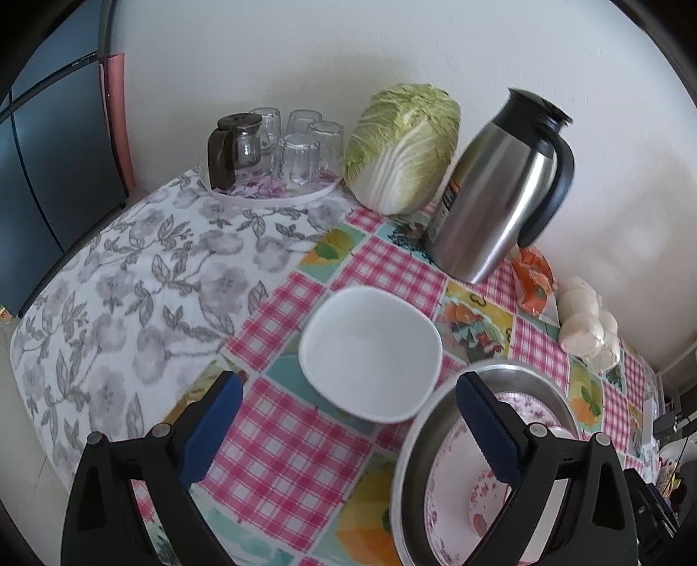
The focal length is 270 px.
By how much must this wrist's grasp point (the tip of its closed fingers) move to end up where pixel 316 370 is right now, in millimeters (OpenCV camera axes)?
(-23, 17, 59)

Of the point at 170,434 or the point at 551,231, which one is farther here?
the point at 551,231

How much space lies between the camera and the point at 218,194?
363 mm

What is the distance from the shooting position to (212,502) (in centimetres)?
15.6

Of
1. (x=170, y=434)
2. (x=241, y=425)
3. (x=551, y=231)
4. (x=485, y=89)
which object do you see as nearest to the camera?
(x=170, y=434)

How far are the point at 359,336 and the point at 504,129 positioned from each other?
286 millimetres

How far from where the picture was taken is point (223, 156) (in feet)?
1.08

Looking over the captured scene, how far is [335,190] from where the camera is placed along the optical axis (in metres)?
0.43

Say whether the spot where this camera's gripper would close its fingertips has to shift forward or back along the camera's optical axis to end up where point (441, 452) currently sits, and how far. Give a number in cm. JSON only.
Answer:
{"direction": "forward", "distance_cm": 3.8}

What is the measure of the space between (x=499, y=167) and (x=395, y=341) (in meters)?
0.23

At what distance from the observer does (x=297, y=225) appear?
0.37 meters

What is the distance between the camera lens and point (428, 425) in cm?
17.7

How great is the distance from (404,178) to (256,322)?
255mm

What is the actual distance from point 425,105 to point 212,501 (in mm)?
464

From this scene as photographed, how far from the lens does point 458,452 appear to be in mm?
191

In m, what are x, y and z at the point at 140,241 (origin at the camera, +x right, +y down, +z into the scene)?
(-0.302, -0.085, 0.298)

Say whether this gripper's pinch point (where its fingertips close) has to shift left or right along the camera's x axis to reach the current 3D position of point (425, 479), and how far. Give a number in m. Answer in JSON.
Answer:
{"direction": "right", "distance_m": 0.056}

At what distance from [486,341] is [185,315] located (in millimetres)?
357

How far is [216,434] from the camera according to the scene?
0.253ft

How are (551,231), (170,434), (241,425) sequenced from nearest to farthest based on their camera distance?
(170,434) → (241,425) → (551,231)

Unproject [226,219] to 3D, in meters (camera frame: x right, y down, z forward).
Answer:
(-0.176, -0.116, 0.350)

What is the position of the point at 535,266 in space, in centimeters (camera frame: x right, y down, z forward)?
(31.8, -5.5, 36.9)

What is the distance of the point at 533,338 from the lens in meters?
0.32

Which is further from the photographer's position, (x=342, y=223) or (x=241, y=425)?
(x=342, y=223)

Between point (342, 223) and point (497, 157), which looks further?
point (342, 223)

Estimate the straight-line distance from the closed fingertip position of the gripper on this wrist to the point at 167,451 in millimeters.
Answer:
92

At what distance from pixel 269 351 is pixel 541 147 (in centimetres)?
36.7
